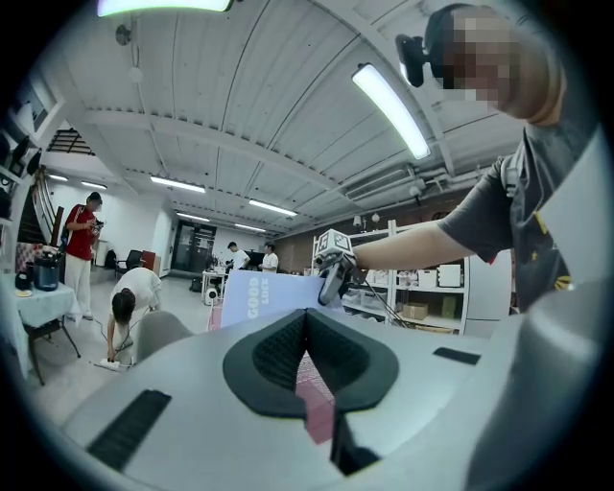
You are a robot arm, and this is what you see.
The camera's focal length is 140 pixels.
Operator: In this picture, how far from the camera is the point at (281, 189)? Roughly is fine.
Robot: The point at (281, 189) sits about 322 centimetres away.
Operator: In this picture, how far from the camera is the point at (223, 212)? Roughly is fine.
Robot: The point at (223, 212) sits about 485 centimetres away.
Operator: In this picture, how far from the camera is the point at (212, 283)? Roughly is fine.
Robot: The point at (212, 283) sits about 396 centimetres away.
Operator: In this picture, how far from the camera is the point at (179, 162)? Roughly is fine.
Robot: The point at (179, 162) sits about 213 centimetres away.
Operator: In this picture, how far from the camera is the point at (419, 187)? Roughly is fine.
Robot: The point at (419, 187) sits about 189 centimetres away.
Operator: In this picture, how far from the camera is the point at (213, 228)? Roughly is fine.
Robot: The point at (213, 228) sits about 523 centimetres away.
